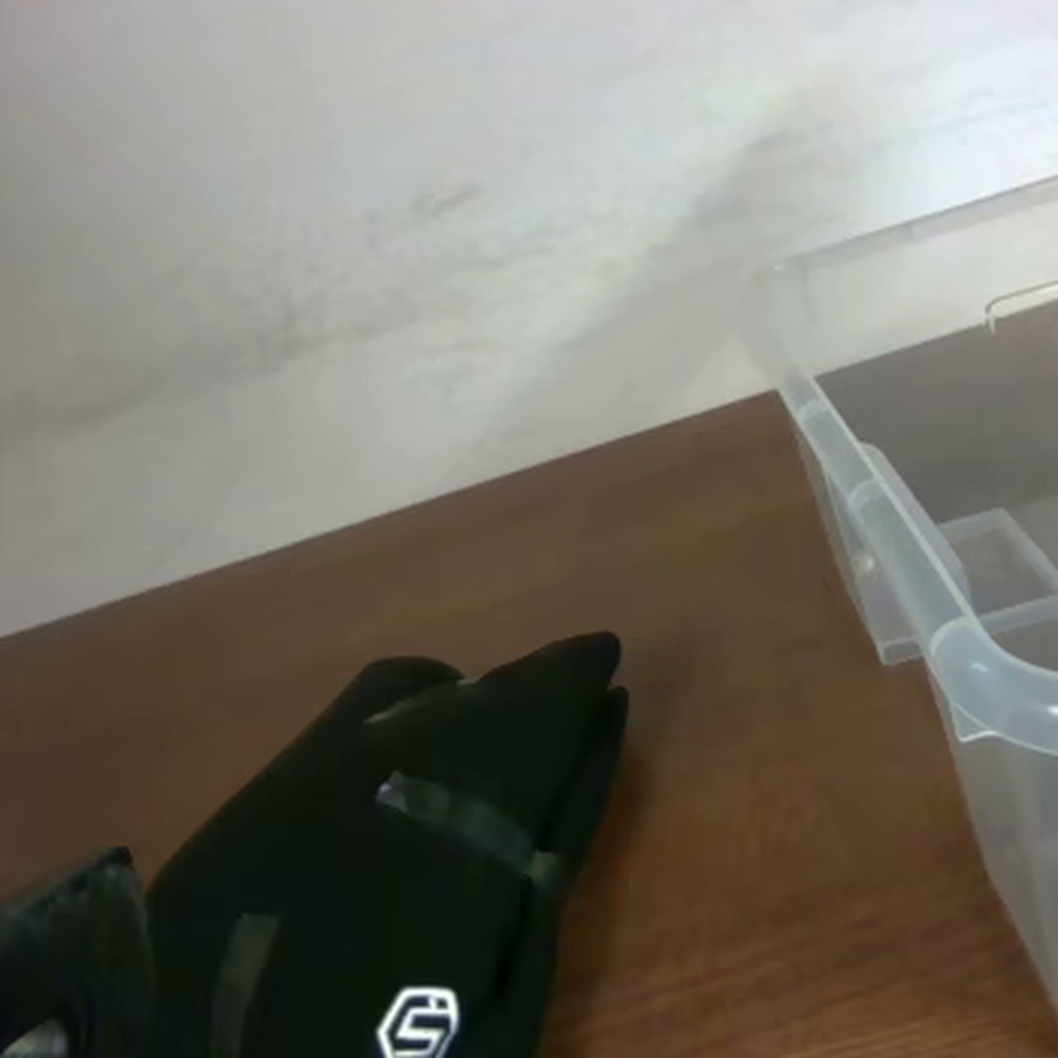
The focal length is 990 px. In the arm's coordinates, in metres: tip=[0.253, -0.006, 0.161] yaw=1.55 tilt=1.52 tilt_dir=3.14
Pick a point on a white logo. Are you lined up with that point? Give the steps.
White logo: pixel (424, 1014)
Spot straight below the gripper: below the image
Offset right in the image ≈ -0.092 m
Offset up in the image ≈ 0.091 m
Image right, in the arm's axes = (cos(yaw), sin(yaw)) = (cos(1.55), sin(1.55)) = (0.021, 1.000)
Image up, in the arm's axes = (-sin(yaw), cos(yaw)) = (-1.000, 0.021)
Move = offset right · image right + offset up · image up = -0.092 · (0.021, 1.000) + 0.091 · (-1.000, 0.021) = (-0.093, -0.090) m
Goal = tip + move = (0.253, -0.006) + (-0.093, -0.090) = (0.160, -0.096) m
Distance to move = √((-0.093)² + (-0.090)²) = 0.129 m
Lined up (within 0.02 m)? 0.129 ≥ 0.02, so no
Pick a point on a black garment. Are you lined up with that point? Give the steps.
Black garment: pixel (358, 896)
Spot straight below the gripper: below the image
Offset right in the image ≈ -0.113 m
Offset up in the image ≈ 0.122 m
Image right, in the arm's axes = (cos(yaw), sin(yaw)) = (cos(1.55), sin(1.55)) = (0.021, 1.000)
Image up, in the arm's axes = (-sin(yaw), cos(yaw)) = (-1.000, 0.021)
Move = offset right · image right + offset up · image up = -0.113 · (0.021, 1.000) + 0.122 · (-1.000, 0.021) = (-0.124, -0.110) m
Goal = tip + move = (0.253, -0.006) + (-0.124, -0.110) = (0.129, -0.116) m
Distance to move = √((-0.124)² + (-0.110)²) = 0.166 m
Lined up (within 0.02 m)? 0.166 ≥ 0.02, so no
